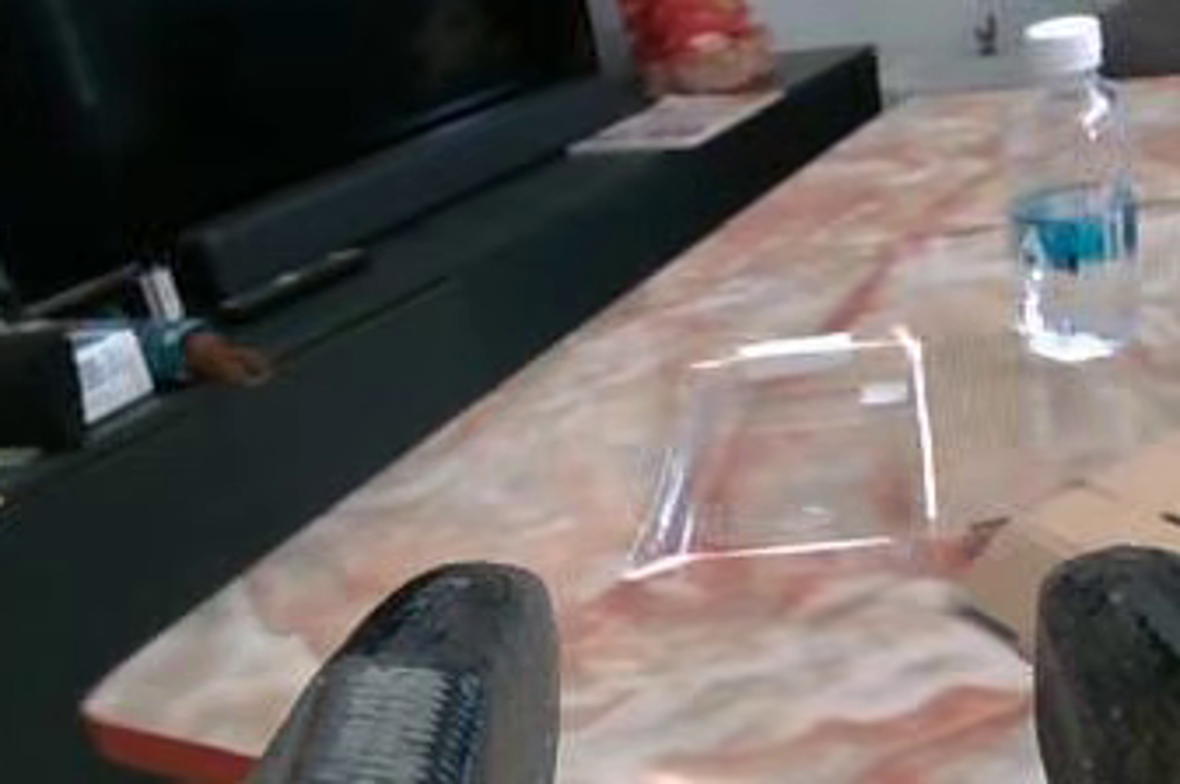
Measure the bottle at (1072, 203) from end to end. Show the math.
Physical size ≈ 13.7 cm
Edge pixels: (1061, 19), (1083, 358)
Size in the image = √((1083 - 1061)² + (358 - 19)²) = 340 px
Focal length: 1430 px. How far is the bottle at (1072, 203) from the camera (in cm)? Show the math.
Distance from the camera = focal length · physical size / size in the image = 1430 · 13.7 / 340 = 57.6 cm
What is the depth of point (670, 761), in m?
0.401
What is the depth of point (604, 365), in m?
0.707
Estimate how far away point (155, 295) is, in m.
1.454
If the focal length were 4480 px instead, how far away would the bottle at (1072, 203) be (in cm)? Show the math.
Distance from the camera = focal length · physical size / size in the image = 4480 · 13.7 / 340 = 180.5 cm
